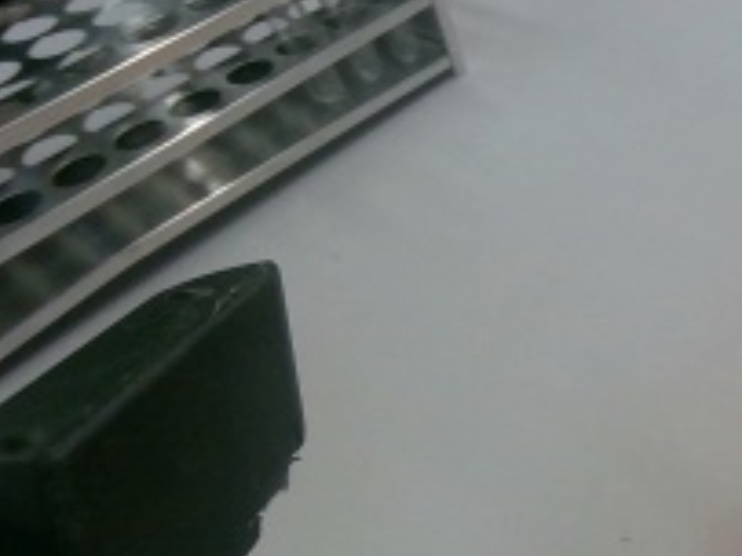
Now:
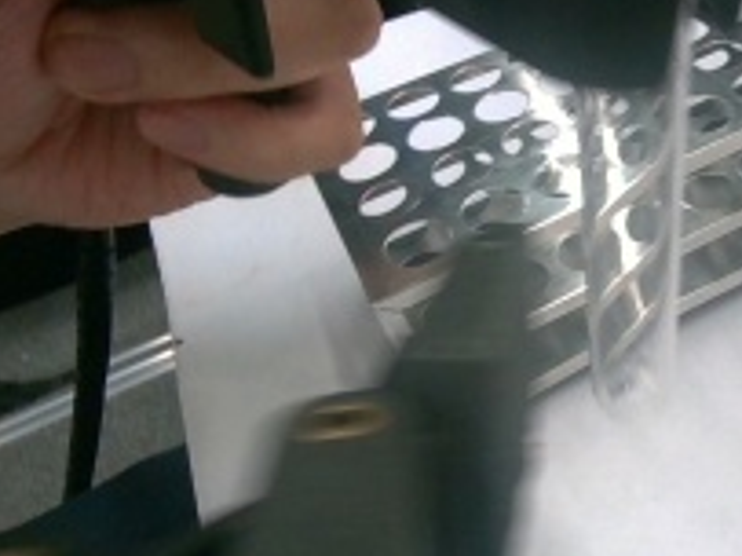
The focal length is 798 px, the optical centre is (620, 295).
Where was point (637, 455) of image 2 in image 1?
hidden
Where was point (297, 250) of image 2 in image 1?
out of view
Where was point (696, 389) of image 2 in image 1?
hidden
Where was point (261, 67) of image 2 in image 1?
out of view
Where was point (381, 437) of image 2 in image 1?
on the gripper
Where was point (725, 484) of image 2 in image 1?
hidden
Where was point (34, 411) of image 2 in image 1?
out of view
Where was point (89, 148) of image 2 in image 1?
out of view
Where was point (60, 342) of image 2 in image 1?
out of view
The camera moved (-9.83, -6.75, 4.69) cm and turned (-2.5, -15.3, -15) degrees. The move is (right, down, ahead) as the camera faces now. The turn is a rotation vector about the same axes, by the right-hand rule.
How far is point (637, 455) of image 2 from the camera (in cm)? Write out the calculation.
Match in image 1: hidden, so can't triangulate
Estimated depth ≈ 24.7 cm
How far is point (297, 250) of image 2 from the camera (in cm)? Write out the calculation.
Match in image 1: out of view, so can't triangulate
Estimated depth ≈ 34.1 cm
